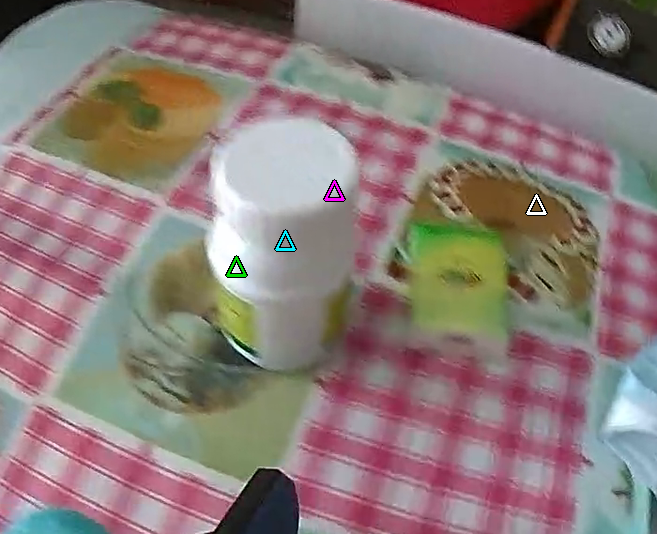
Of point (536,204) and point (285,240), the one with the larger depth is point (536,204).
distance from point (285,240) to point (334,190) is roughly 23 mm
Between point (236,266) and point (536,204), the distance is 206 mm.
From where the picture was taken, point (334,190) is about 190 mm away.
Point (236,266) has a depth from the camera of 209 mm.
